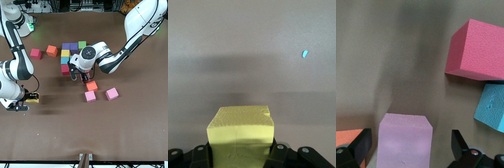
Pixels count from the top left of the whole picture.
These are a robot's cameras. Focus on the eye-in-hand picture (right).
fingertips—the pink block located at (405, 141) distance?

1.6 centimetres

